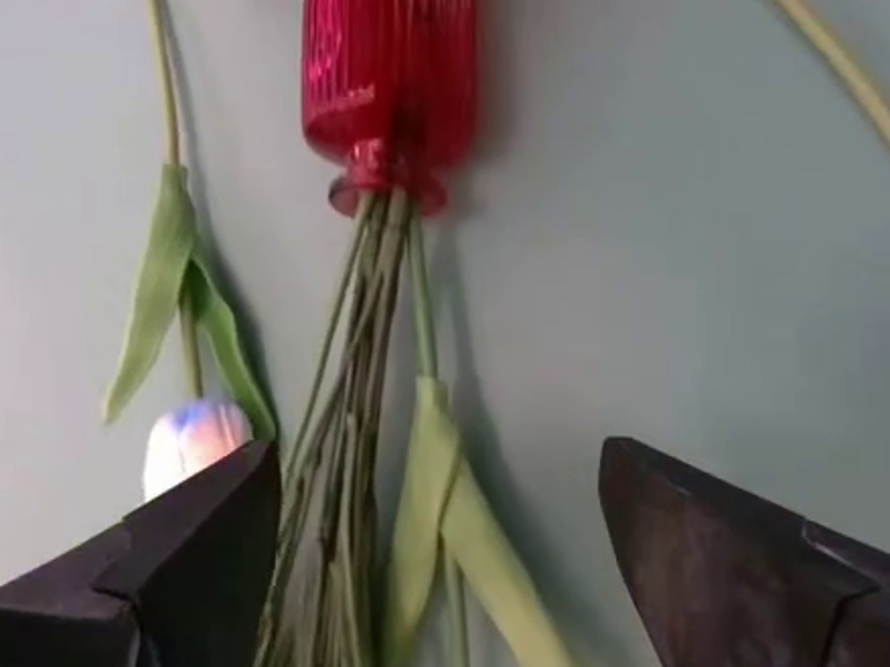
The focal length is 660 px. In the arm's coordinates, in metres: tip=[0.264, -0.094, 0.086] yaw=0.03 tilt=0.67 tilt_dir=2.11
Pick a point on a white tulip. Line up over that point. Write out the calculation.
White tulip: at (203, 430)
Going straight down, the gripper lands at: (527, 488)
Offset right in the picture ~ -0.096 m
Offset up in the picture ~ 0.018 m
Picture right, in the arm's axes = (cos(yaw), sin(yaw)) = (cos(0.03), sin(0.03)) = (1.000, 0.030)
Picture up, in the arm's axes = (-sin(yaw), cos(yaw)) = (-0.030, 1.000)
Move = offset right * picture right + offset up * picture up = -0.096 * (1.000, 0.030) + 0.018 * (-0.030, 1.000) = (-0.097, 0.015) m
Goal = tip + move = (0.264, -0.094) + (-0.097, 0.015) = (0.167, -0.079) m
Distance to move = sqrt((-0.097)**2 + 0.015**2) = 0.098 m
Lined up already (within 0.02 m)? 0.098 >= 0.02, so no
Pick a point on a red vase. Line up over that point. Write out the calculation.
Red vase: at (388, 49)
Going straight down, the gripper lands at: (527, 488)
Offset right in the picture ~ -0.019 m
Offset up in the picture ~ 0.107 m
Picture right, in the arm's axes = (cos(yaw), sin(yaw)) = (cos(0.03), sin(0.03)) = (1.000, 0.030)
Picture up, in the arm's axes = (-sin(yaw), cos(yaw)) = (-0.030, 1.000)
Move = offset right * picture right + offset up * picture up = -0.019 * (1.000, 0.030) + 0.107 * (-0.030, 1.000) = (-0.022, 0.106) m
Goal = tip + move = (0.264, -0.094) + (-0.022, 0.106) = (0.242, 0.012) m
Distance to move = sqrt((-0.022)**2 + 0.106**2) = 0.108 m
Lined up already (within 0.02 m)? 0.108 >= 0.02, so no
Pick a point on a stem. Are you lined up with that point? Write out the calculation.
Stem: at (424, 327)
Going straight down, the gripper lands at: (527, 488)
Offset right in the picture ~ -0.026 m
Offset up in the picture ~ 0.048 m
Picture right, in the arm's axes = (cos(yaw), sin(yaw)) = (cos(0.03), sin(0.03)) = (1.000, 0.030)
Picture up, in the arm's axes = (-sin(yaw), cos(yaw)) = (-0.030, 1.000)
Move = offset right * picture right + offset up * picture up = -0.026 * (1.000, 0.030) + 0.048 * (-0.030, 1.000) = (-0.027, 0.047) m
Goal = tip + move = (0.264, -0.094) + (-0.027, 0.047) = (0.237, -0.047) m
Distance to move = sqrt((-0.027)**2 + 0.047**2) = 0.054 m
Lined up (within 0.02 m)? 0.054 >= 0.02, so no
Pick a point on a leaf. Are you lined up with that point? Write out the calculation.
Leaf: at (173, 238)
Going straight down, the gripper lands at: (527, 488)
Offset right in the picture ~ -0.114 m
Offset up in the picture ~ 0.087 m
Picture right, in the arm's axes = (cos(yaw), sin(yaw)) = (cos(0.03), sin(0.03)) = (1.000, 0.030)
Picture up, in the arm's axes = (-sin(yaw), cos(yaw)) = (-0.030, 1.000)
Move = offset right * picture right + offset up * picture up = -0.114 * (1.000, 0.030) + 0.087 * (-0.030, 1.000) = (-0.117, 0.084) m
Goal = tip + move = (0.264, -0.094) + (-0.117, 0.084) = (0.147, -0.010) m
Distance to move = sqrt((-0.117)**2 + 0.084**2) = 0.144 m
Lined up (within 0.02 m)? 0.144 >= 0.02, so no
